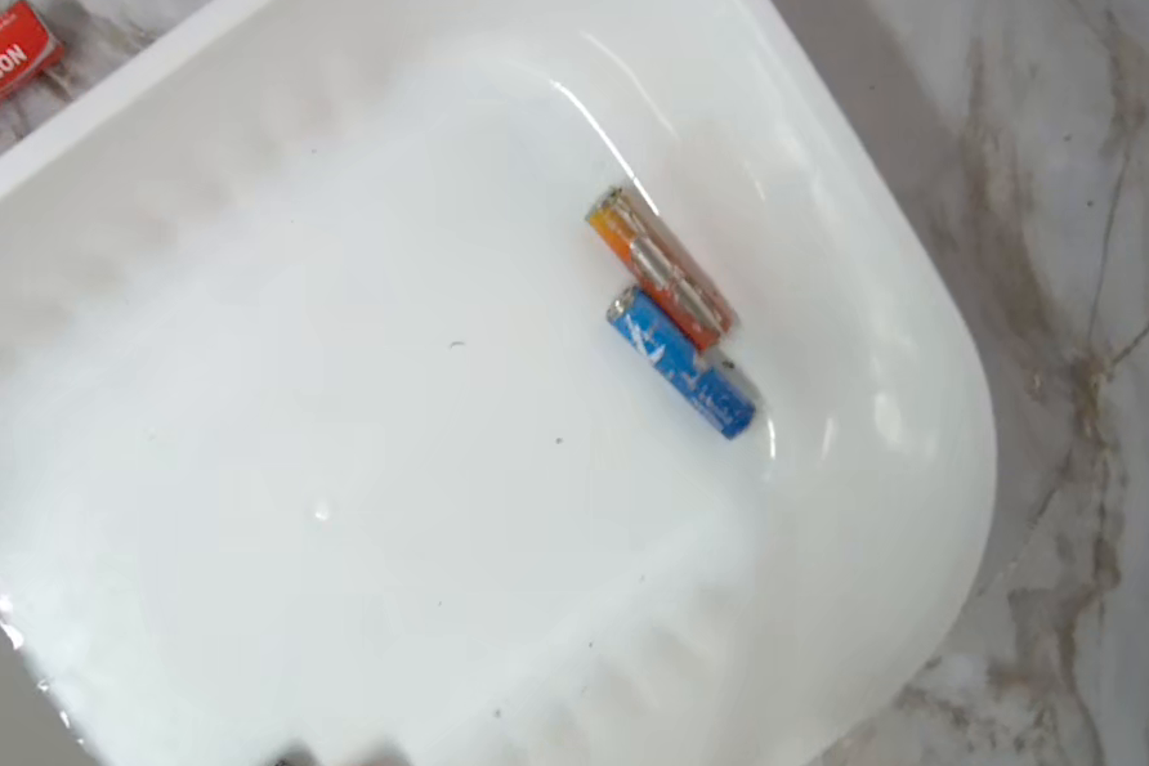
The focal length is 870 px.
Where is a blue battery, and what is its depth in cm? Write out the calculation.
Pixel: (702, 377)
Endpoints: (619, 296), (748, 425)
Span in pixels = √((748 − 619)² + (425 − 296)²) = 182 px
Physical span ≈ 4.3 cm
Depth = focal length × physical span ÷ span in pixels = 870 × 4.3 ÷ 182 = 20.6 cm
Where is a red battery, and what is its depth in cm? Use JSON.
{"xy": [16, 45], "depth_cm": 19.8}
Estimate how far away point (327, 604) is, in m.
0.216
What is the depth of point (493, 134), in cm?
21.5
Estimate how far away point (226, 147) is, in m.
0.193
